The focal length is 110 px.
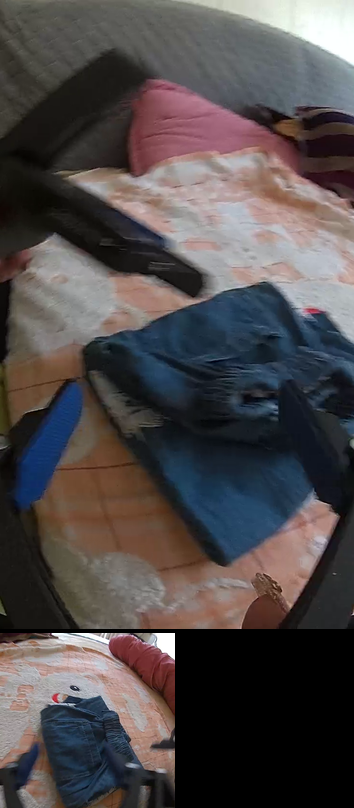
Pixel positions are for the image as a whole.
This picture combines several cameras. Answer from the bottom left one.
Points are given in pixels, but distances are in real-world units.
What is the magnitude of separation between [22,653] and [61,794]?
516 millimetres

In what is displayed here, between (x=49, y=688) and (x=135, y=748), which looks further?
(x=49, y=688)

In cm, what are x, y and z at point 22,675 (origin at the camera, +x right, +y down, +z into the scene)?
(-21.0, -14.8, 28.5)

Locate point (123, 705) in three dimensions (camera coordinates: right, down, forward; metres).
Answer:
(0.132, -0.055, 0.379)

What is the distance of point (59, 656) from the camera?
17.21 inches

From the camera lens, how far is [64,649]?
19.11 inches

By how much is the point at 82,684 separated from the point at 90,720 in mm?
195

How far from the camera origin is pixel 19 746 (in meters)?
0.168

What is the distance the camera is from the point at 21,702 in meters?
0.228

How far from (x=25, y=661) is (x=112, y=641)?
740 mm

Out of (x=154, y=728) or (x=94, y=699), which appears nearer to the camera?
(x=94, y=699)

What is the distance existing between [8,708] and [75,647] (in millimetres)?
532

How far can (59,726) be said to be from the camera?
0.184 meters

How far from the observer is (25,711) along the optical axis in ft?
0.719

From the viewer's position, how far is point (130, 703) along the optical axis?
0.404 meters

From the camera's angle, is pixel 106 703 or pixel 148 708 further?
pixel 148 708

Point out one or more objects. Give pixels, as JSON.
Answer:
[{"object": "red rolled duvet", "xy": [161, 674]}]

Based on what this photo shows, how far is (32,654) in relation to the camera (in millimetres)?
372
